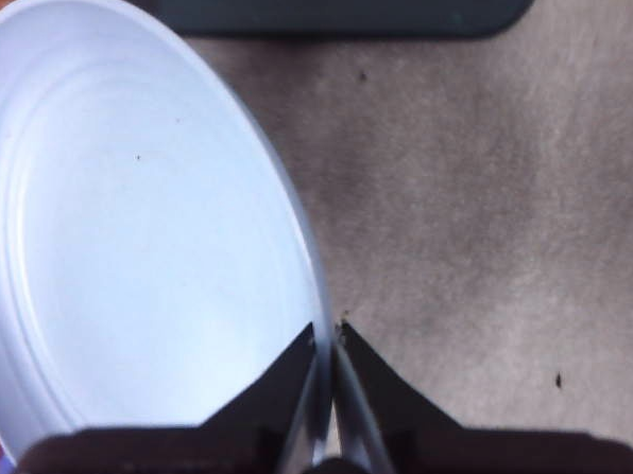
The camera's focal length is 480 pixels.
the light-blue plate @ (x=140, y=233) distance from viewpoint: 0.181 metres.
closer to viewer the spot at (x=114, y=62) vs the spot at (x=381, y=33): The spot at (x=114, y=62).
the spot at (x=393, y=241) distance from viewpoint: 0.232 metres.
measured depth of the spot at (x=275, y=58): 0.266 metres.
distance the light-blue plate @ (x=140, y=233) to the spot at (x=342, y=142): 0.113 metres.
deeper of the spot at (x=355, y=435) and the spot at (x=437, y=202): The spot at (x=437, y=202).
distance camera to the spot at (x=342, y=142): 0.247 metres.
